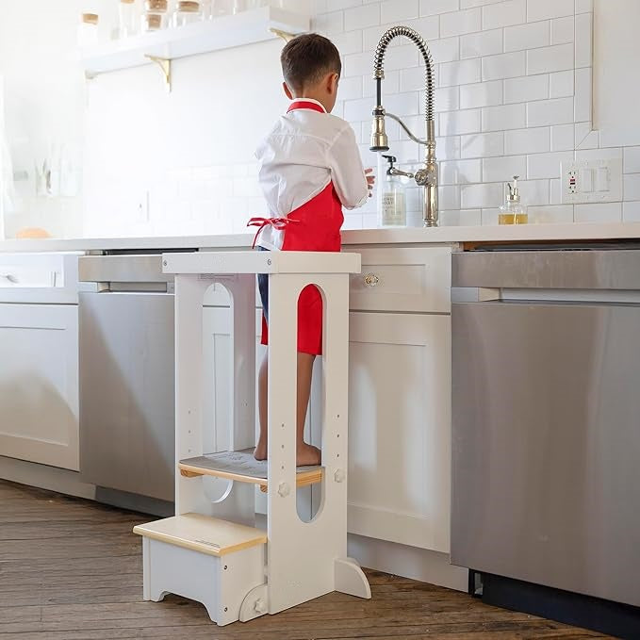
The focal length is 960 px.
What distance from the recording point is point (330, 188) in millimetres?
2424

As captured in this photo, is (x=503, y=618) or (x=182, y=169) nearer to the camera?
(x=503, y=618)

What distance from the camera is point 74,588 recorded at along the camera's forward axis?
240cm

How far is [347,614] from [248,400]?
0.66 metres

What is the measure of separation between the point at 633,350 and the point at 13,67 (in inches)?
131

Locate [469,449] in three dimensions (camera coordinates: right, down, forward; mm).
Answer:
(346, 298, 2213)

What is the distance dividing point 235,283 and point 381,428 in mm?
553

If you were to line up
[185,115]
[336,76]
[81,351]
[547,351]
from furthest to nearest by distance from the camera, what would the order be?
[185,115] → [81,351] → [336,76] → [547,351]

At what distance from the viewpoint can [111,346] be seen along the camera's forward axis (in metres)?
3.00

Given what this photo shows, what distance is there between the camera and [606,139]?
2.65 m

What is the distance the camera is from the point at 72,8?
411 cm

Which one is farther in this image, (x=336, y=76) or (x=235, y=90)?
(x=235, y=90)

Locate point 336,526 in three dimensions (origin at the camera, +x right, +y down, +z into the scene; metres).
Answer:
(0.04, 0.50, 2.34)

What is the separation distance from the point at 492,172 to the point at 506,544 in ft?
3.86

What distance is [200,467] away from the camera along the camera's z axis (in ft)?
7.64

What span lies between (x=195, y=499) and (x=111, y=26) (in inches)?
91.2

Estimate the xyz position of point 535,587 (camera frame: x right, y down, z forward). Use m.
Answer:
(0.49, 0.61, 2.18)

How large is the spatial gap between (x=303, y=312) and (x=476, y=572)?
2.51 feet

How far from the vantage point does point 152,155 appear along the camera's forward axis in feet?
12.5

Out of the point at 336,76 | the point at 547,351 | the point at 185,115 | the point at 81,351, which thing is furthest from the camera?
the point at 185,115

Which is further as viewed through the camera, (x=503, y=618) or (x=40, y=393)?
(x=40, y=393)

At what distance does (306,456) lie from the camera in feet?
7.79

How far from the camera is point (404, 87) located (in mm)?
3027
